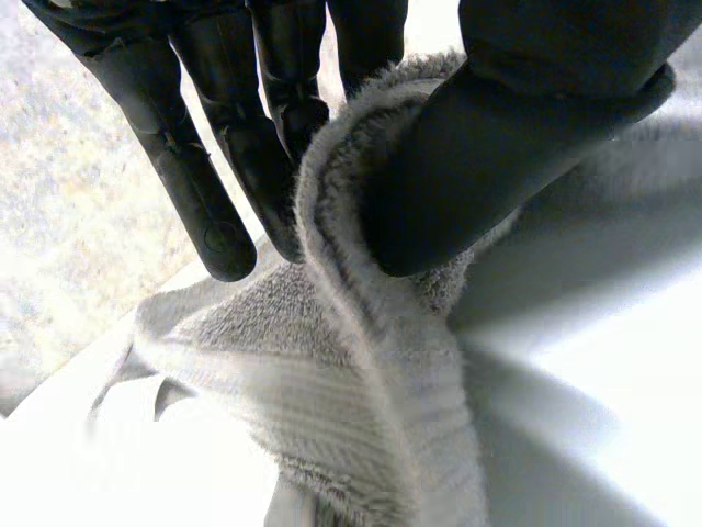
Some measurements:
Of the point at (51, 491) and the point at (60, 194), is the latter farther from the camera? Answer yes or no.
yes
What's the z-distance of the point at (88, 168) from the camera? In cm, please. Round it.
54 cm
Report the depth value at the point at (65, 427). In cm, please. Round it.
41 cm
I want to know how far the point at (21, 161) is from the camera. In cm, please. Round it.
51 cm
Measure the straight-line distance from the point at (88, 168) to the point at (65, 427). In cm, please. Round it.
32 cm
What's the range from the camera to the point at (35, 160)? In cm, please. Round it.
52 cm
